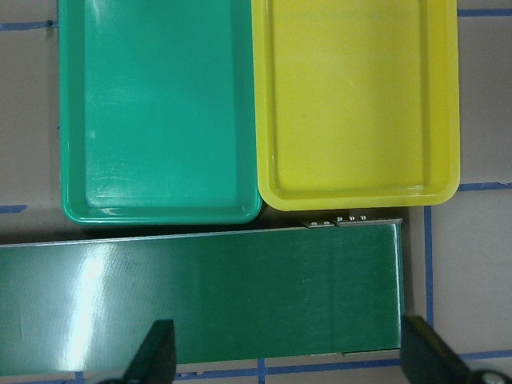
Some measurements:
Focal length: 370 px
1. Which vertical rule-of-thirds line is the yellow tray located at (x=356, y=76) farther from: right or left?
Left.
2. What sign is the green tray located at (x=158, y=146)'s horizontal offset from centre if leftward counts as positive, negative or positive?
Positive.
